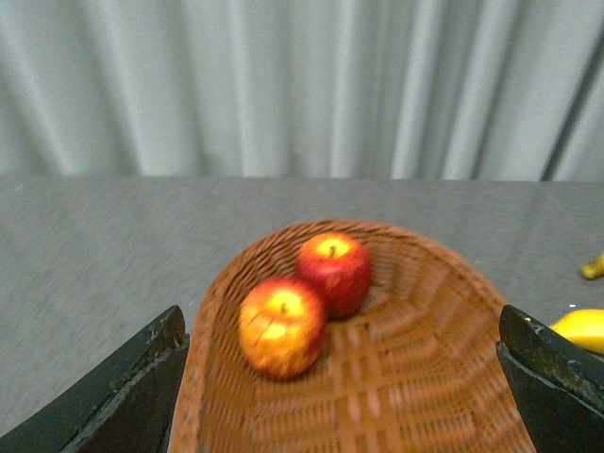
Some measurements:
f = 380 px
Query: What advance is still needed to bring the fingertips level with the back basket apple?
Result: 17.2 centimetres.
